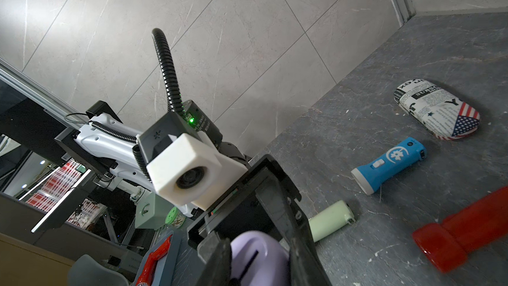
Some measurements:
Can I get the width of the oval newsprint case?
7.2 centimetres

What's the range from the camera to the translucent red flashlight seen at [478, 225]?
That's 22.0 centimetres.

What's the distance from my viewpoint to the oval newsprint case?
It's about 32.5 centimetres away.

Depth to the blue flashlight seen at [390, 164], please.
Estimated at 33.1 centimetres.

Give an estimate of the overall length of the oval newsprint case.
I make the oval newsprint case about 15.1 centimetres.

